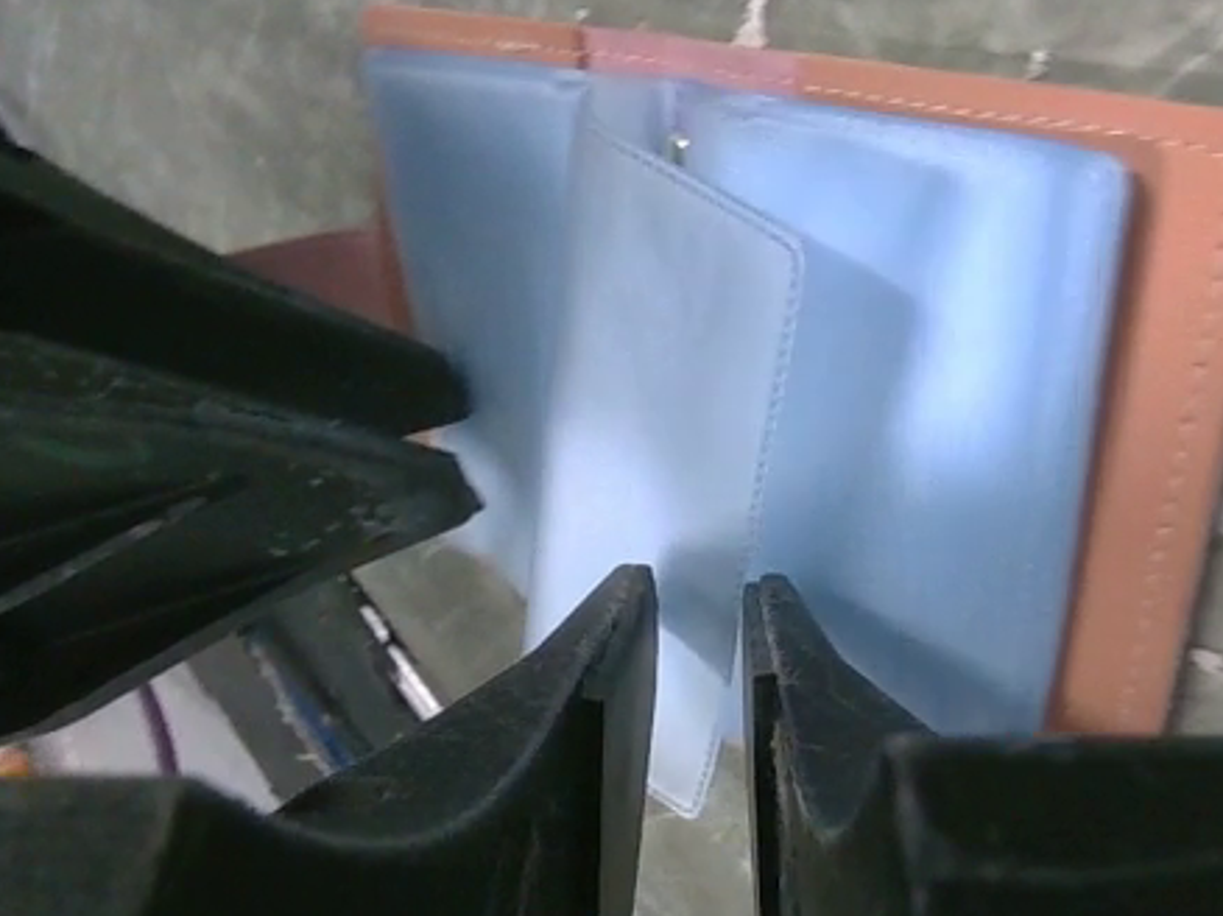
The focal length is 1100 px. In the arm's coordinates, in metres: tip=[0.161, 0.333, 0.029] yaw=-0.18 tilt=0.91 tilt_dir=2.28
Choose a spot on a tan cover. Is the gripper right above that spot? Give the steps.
Tan cover: pixel (1213, 168)
Spot straight below the gripper: (748, 566)
Error right in the picture ≈ 0.054 m
Error up in the picture ≈ 0.058 m
Picture right, in the arm's axes = (cos(yaw), sin(yaw)) = (cos(-0.18), sin(-0.18)) = (0.984, -0.179)
Picture up, in the arm's axes = (-sin(yaw), cos(yaw)) = (0.179, 0.984)
Move = error right * picture right + error up * picture up = 0.054 * (0.984, -0.179) + 0.058 * (0.179, 0.984) = (0.064, 0.047) m
Target = tip + move = (0.161, 0.333) + (0.064, 0.047) = (0.225, 0.380) m
Distance to move = sqrt(0.064^2 + 0.047^2) = 0.079 m
Lined up (within 0.02 m)? 0.079 >= 0.02, so no
